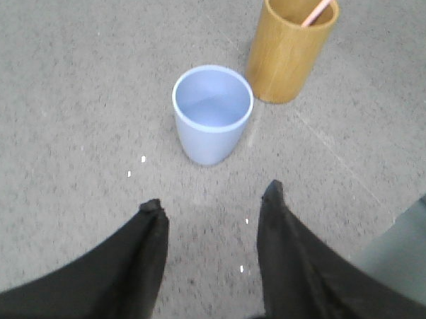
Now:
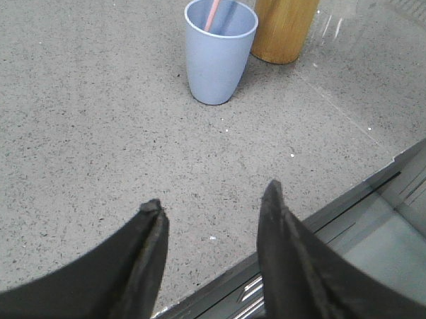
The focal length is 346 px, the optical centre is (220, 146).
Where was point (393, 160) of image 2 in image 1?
[393, 222]
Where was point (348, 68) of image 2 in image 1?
[354, 103]
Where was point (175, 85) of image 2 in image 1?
[169, 142]
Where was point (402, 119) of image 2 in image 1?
[407, 168]
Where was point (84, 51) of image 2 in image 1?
[73, 105]
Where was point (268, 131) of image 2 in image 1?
hidden
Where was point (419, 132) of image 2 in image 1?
[423, 184]
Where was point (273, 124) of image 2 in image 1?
hidden
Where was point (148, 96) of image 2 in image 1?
[142, 161]
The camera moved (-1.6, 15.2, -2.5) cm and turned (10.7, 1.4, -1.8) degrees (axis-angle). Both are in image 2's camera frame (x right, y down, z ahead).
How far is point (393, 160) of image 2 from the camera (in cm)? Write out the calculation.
In image 1: (393, 222)
Lens distortion: small
Without the rotation = (393, 222) rotated by (-10.7, -1.4, 1.8) degrees = (389, 298)
Parallax in y = 298 - 160 = 138 px
Pixels from centre = 298 - 146 = 152 px
Depth = (focal length * move down - pixels from centre * move ahead) / parallax = (346 * 15.2 - 152 * (-2.5)) / 138 = (5259.2 - (-380)) / 138 = 5639.2 / 138 = 40.9 cm
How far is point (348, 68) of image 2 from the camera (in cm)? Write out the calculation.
In image 1: (354, 103)
Lens distortion: small
Without the rotation = (354, 103) rotated by (-10.7, -1.4, 1.8) degrees = (344, 172)
Parallax in y = 172 - 68 = 104 px
Pixels from centre = 172 - 146 = 26 px
Depth = (focal length * move down - pixels from centre * move ahead) / parallax = (346 * 15.2 - 26 * (-2.5)) / 104 = (5259.2 - (-65)) / 104 = 5324.2 / 104 = 51.2 cm
